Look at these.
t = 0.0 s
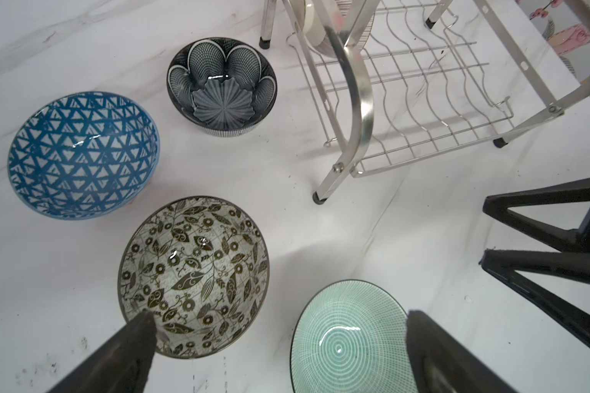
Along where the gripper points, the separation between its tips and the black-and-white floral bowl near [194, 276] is 5.0 in.
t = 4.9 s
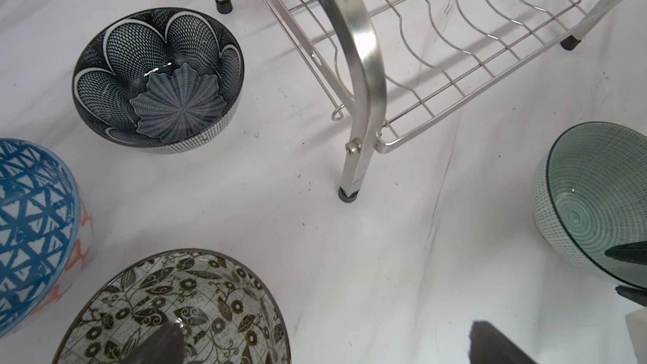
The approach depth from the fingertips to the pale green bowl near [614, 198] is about 5.6 in.
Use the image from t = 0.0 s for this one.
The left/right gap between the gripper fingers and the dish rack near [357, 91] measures 2.2 in to the right.
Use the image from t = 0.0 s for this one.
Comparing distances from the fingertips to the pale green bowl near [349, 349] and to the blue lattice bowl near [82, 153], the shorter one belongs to the pale green bowl.
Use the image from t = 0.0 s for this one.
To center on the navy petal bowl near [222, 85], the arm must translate left.
